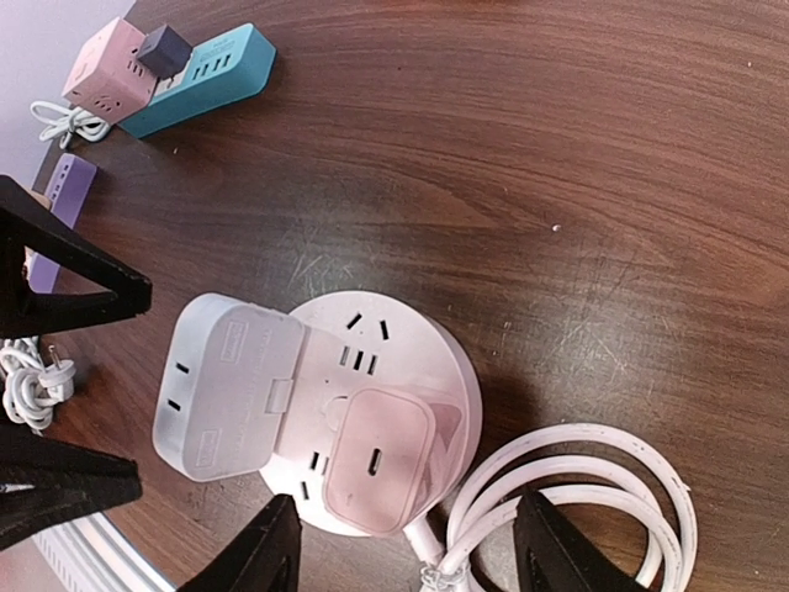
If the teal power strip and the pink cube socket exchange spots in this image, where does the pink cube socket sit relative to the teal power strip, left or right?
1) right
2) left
1)
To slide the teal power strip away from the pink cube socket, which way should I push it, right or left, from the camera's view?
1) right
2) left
1)
